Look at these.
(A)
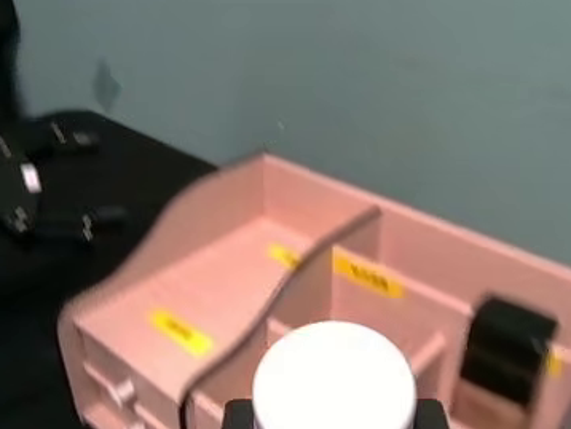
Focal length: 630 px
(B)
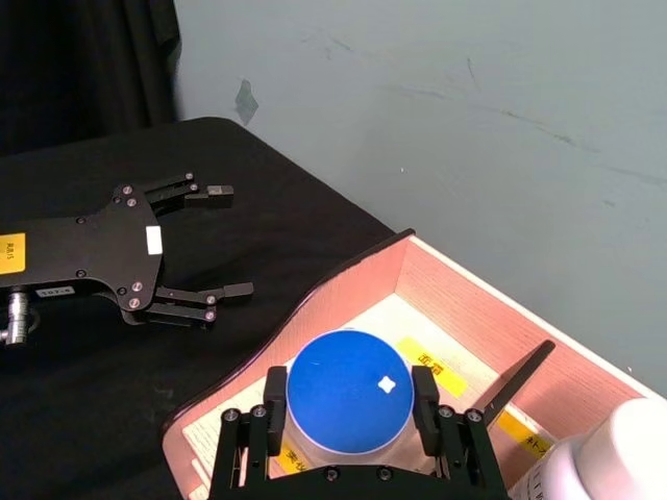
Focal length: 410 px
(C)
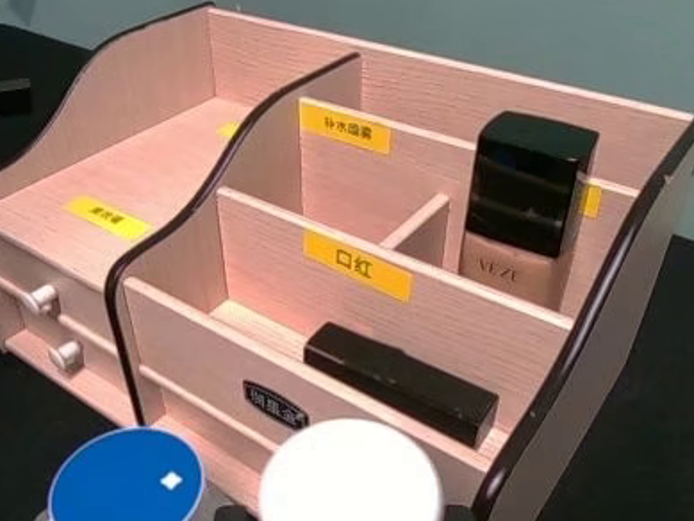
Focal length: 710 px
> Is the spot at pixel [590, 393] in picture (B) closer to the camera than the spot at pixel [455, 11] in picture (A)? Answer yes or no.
yes
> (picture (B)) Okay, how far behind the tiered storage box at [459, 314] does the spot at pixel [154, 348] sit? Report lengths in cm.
8.4
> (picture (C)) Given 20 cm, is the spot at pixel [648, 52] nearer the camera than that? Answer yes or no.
no
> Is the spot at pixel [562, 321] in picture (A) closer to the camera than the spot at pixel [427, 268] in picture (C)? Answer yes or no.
no
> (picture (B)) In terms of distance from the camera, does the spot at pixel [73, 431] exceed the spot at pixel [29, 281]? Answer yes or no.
yes
